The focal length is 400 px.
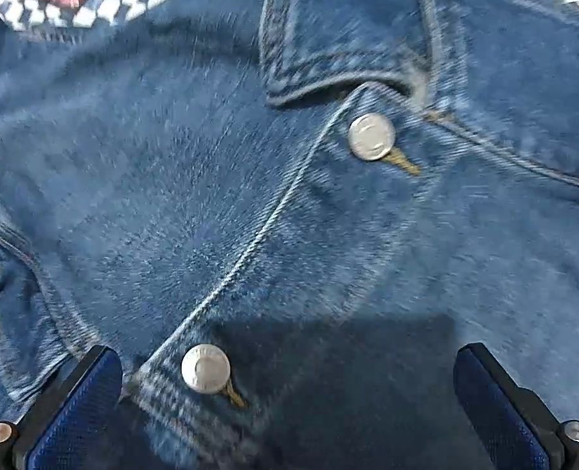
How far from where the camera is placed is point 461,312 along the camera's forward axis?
12.2cm

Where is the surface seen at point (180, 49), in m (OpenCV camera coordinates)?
(-0.048, -0.082, 0.156)

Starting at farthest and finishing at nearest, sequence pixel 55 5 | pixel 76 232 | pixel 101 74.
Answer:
pixel 55 5, pixel 101 74, pixel 76 232

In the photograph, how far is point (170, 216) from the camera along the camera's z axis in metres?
0.142

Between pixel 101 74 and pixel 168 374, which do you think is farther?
pixel 101 74

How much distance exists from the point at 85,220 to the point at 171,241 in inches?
1.66

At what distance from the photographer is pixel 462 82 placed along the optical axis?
4.98 inches

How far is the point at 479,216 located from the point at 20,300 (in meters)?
0.189

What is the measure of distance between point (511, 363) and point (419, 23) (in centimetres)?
12.7

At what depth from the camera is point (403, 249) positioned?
0.420 ft

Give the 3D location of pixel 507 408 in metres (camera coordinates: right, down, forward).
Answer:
(0.051, 0.041, 0.076)

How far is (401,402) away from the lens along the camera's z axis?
0.117 meters

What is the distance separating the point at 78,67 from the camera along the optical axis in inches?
6.84

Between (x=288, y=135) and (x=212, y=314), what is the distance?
6.8 centimetres

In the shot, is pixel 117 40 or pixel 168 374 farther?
pixel 117 40

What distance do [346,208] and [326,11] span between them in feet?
0.238

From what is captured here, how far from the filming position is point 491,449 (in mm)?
81

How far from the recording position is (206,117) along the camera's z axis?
0.148 meters

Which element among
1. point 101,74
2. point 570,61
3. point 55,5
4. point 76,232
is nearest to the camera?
point 570,61

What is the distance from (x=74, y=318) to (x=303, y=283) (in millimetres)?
89

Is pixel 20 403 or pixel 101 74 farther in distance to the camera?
pixel 101 74

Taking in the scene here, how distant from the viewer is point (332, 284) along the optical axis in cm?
12.9

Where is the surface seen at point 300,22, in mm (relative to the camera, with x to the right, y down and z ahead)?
(4, -77, 128)
